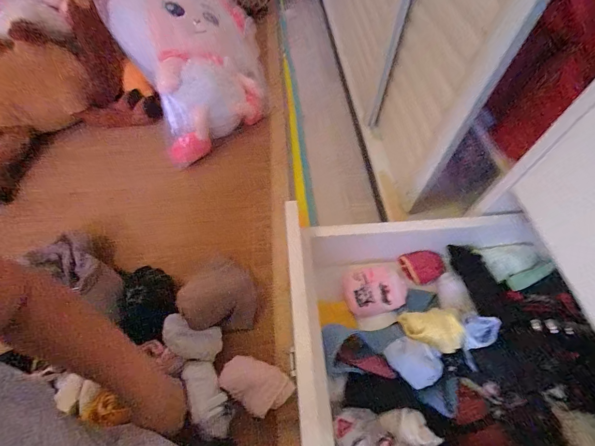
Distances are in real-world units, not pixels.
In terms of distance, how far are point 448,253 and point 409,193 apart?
159 mm

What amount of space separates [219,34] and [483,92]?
73.0 centimetres

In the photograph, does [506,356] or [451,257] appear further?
[451,257]

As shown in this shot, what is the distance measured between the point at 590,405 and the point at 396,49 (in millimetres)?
708

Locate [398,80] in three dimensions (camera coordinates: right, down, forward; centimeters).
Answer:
(23.9, -33.9, 68.3)

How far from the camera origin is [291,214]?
0.391 meters

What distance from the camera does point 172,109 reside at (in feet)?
2.187

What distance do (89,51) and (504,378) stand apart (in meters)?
1.129

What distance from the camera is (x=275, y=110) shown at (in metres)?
0.791

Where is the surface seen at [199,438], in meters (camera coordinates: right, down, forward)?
(-0.133, 0.294, 0.392)

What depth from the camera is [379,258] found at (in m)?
0.527

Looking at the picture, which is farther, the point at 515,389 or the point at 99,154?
the point at 99,154

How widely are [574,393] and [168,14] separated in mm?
1043

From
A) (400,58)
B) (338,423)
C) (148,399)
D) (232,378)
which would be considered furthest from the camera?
(400,58)

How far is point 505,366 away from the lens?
0.424m

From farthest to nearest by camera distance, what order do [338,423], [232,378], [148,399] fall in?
[232,378] > [148,399] > [338,423]

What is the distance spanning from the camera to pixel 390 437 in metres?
0.336

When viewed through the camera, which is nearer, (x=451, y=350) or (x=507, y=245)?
(x=451, y=350)

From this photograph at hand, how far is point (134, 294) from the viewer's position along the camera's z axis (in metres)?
0.479

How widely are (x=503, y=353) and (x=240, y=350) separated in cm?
41.2

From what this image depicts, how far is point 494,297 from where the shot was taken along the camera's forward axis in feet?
1.574

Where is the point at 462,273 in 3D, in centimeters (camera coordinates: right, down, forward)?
(28.9, 8.9, 50.4)

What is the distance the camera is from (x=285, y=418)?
1.410ft
